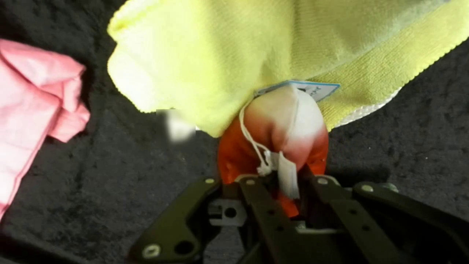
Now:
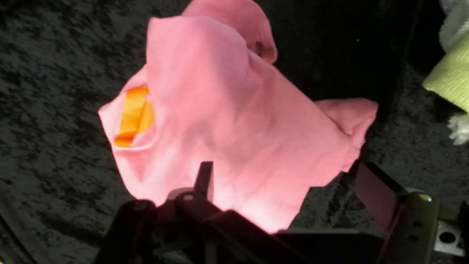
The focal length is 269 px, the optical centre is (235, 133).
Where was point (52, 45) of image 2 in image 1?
out of view
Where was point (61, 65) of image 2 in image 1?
out of view
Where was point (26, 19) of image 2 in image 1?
out of view
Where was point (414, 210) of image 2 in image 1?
on the gripper
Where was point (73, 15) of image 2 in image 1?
out of view
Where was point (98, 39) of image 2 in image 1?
out of view
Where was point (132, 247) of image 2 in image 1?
on the gripper
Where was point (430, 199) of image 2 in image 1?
on the gripper
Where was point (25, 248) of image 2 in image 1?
out of view
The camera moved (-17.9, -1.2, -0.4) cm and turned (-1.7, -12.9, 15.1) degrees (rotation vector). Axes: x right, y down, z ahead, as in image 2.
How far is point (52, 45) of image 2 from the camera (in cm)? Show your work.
Match in image 1: out of view, so can't triangulate
Estimated depth ≈ 21.9 cm
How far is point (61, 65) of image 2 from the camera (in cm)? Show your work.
Match in image 1: out of view, so can't triangulate
Estimated depth ≈ 22.6 cm
